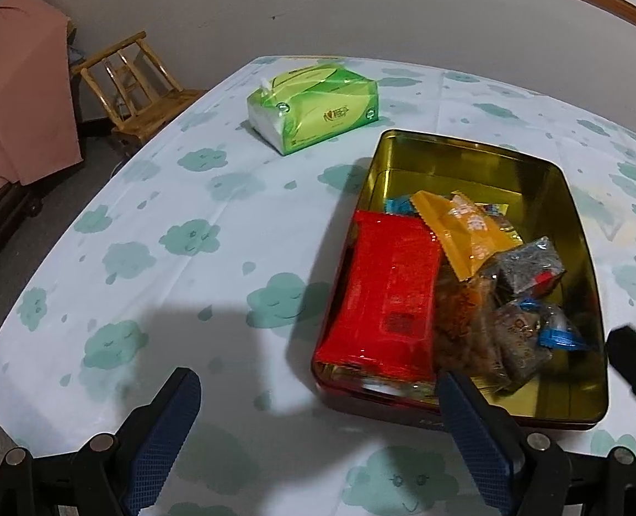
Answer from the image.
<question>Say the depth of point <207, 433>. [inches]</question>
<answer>Somewhere near 7.4in.</answer>
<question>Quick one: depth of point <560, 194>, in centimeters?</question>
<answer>Depth: 24.2cm.</answer>
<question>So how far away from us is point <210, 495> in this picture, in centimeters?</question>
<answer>Approximately 16.2cm.</answer>
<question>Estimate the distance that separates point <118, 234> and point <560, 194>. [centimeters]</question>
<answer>43.3cm or so.</answer>
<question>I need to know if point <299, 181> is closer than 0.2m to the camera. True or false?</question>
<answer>False.</answer>
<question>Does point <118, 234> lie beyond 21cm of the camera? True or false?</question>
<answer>True.</answer>
